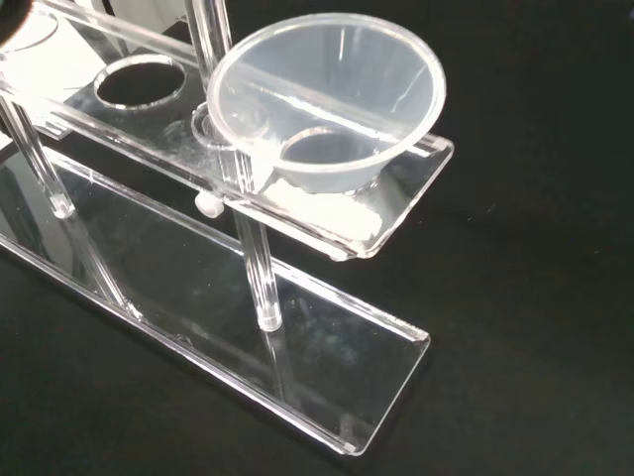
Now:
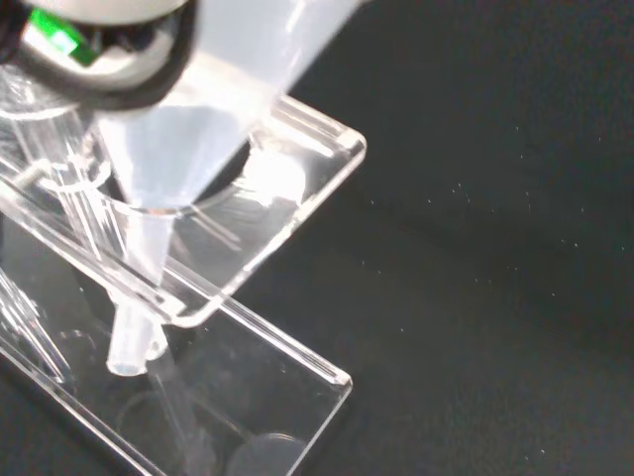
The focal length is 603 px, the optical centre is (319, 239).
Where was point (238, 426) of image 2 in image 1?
[344, 376]
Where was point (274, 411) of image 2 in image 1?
[371, 363]
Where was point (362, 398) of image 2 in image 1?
[438, 351]
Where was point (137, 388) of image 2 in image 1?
[263, 351]
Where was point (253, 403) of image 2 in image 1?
[353, 358]
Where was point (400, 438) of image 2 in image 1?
[473, 380]
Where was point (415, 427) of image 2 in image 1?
[484, 371]
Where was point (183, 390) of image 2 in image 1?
[299, 351]
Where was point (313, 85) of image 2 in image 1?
hidden
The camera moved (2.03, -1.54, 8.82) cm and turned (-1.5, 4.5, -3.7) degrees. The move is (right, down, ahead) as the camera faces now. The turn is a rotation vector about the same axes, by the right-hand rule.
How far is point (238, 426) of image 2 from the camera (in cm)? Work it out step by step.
Same point in image 1: (344, 376)
Lens distortion: small
Corrected for the turn = (344, 376) rotated by (1.5, -4.5, 3.7) degrees = (288, 359)
Parallax in y = 359 − 426 = -67 px
Pixels from centre = 359 − 239 = 120 px
Depth = (focal length × move down − pixels from centre × move ahead) ÷ parallax = (603 × (-1.54) − 120 × 8.82) ÷ (-67) = (-928.62 − 1058.4) ÷ (-67) = -1987.02 ÷ (-67) = 29.7 cm
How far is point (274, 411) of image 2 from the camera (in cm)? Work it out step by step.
Same point in image 1: (371, 363)
Lens distortion: small
Corrected for the turn = (371, 363) rotated by (1.5, -4.5, 3.7) degrees = (316, 348)
Parallax in y = 348 − 411 = -63 px
Pixels from centre = 348 − 239 = 109 px
Depth = (focal length × move down − pixels from centre × move ahead) ÷ parallax = (603 × (-1.54) − 109 × 8.82) ÷ (-63) = (-928.62 − 961.38) ÷ (-63) = -1890 ÷ (-63) = 30.0 cm
